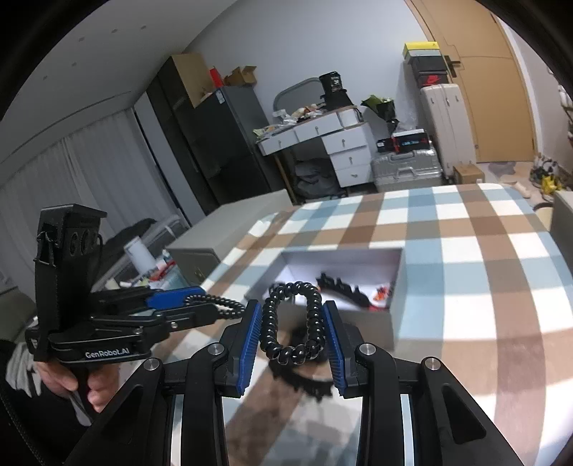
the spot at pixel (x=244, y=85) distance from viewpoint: 1.86 meters.
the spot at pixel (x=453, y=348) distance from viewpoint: 0.16 meters.
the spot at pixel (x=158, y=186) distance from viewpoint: 2.96 meters.
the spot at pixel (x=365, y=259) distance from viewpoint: 0.27 meters.
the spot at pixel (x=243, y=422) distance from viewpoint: 0.18 meters.
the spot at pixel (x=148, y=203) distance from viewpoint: 2.93 meters.
